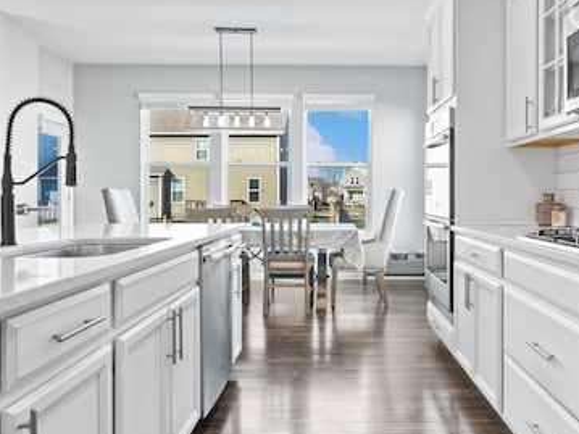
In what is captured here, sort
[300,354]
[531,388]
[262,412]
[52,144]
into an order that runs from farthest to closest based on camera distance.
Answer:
[52,144]
[300,354]
[262,412]
[531,388]

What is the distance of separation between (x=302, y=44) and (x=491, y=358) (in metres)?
4.04

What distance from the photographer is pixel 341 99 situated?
6.35m

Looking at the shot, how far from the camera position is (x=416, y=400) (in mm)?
2600

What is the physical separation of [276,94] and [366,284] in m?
2.53

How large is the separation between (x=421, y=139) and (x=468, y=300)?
13.0 ft

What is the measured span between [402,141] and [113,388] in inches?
213

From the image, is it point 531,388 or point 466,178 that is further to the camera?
point 466,178

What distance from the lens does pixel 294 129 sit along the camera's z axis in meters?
6.44

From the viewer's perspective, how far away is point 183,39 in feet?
17.7

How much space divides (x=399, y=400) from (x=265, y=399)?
67 cm

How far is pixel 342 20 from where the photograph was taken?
4606 millimetres

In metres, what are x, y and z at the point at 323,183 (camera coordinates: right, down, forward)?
(0.44, -0.43, 6.54)

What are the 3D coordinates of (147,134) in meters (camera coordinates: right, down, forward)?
(-1.74, -1.03, 6.72)

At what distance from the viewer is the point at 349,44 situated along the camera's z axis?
17.6ft

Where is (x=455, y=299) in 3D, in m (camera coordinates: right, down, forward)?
(0.94, 0.46, 2.89)

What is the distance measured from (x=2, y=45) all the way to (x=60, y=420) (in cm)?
476

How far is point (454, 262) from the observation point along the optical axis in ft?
9.69

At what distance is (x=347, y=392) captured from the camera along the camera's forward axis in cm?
274

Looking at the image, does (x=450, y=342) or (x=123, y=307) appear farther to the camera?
(x=450, y=342)

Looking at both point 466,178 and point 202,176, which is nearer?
point 466,178

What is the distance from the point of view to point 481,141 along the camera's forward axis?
2.98 meters

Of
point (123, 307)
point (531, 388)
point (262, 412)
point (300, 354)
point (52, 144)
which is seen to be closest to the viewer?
point (123, 307)
